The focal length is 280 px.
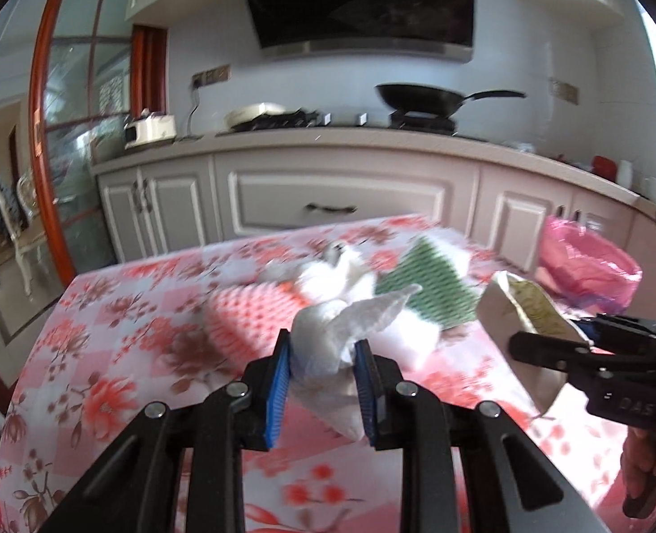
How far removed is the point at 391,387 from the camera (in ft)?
0.267

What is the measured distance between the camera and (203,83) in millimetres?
1143

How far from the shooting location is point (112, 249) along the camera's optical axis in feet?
3.984

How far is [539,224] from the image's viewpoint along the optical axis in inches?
22.39

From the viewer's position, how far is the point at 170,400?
19.6 cm

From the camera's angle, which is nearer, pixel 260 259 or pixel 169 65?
pixel 260 259

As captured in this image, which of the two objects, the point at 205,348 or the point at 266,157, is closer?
the point at 205,348

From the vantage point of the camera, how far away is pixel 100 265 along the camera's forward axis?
120.5cm

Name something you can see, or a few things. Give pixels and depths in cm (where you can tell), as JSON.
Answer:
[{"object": "pink foam net", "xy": [248, 316]}, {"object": "pink bin bag", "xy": [588, 266]}, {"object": "crumpled tissue", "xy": [331, 343]}, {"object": "worktop", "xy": [100, 334], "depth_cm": 25.8}]

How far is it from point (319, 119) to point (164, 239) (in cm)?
73.9

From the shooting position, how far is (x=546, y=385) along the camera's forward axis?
11.4 centimetres

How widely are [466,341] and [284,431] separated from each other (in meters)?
0.207

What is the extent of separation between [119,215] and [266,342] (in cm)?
121.3

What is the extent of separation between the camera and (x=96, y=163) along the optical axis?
1.047m

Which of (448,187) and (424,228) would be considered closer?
(424,228)

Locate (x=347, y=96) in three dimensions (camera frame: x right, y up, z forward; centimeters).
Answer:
(8.7, 74.3, 104.2)

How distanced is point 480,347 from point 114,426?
37.0 centimetres

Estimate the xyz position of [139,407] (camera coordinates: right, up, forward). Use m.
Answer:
(-0.170, -0.127, 0.182)
